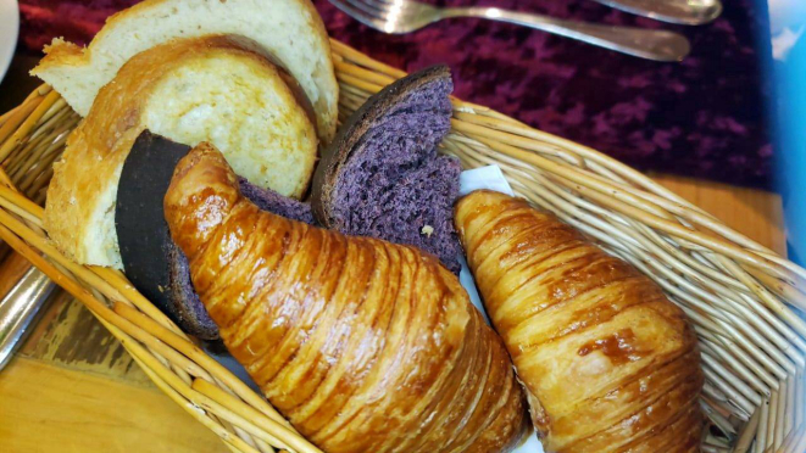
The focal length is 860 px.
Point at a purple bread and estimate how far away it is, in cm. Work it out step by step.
Position in the image: (394, 168)
Endpoints: (384, 239), (413, 73)
Size in pixels = √((413 − 384)² + (239 − 73)²) = 169 px
True size ≈ 6.2 cm
Distance = focal length × true size ÷ size in pixels = 860 × 6.2 ÷ 169 = 31.6 cm
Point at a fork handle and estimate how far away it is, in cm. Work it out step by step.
Position in the image: (592, 33)
Endpoints: (445, 9), (689, 50)
Size in pixels = √((689 − 445)² + (50 − 9)²) = 247 px
True size ≈ 12.4 cm
Distance = focal length × true size ÷ size in pixels = 860 × 12.4 ÷ 247 = 43.2 cm
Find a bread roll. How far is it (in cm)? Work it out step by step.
Position in the image: (181, 115)
Endpoints: (49, 195), (285, 83)
Size in pixels = √((285 − 49)² + (195 − 83)²) = 261 px
True size ≈ 9.3 cm
Distance = focal length × true size ÷ size in pixels = 860 × 9.3 ÷ 261 = 30.6 cm
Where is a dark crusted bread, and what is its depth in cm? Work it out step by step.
Position in the image: (154, 233)
Endpoints: (146, 130), (190, 333)
Size in pixels = √((190 − 146)² + (333 − 130)²) = 208 px
True size ≈ 6.7 cm
Distance = focal length × true size ÷ size in pixels = 860 × 6.7 ÷ 208 = 27.7 cm
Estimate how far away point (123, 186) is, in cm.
28.0
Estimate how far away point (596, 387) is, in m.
0.270
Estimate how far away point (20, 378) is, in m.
0.318
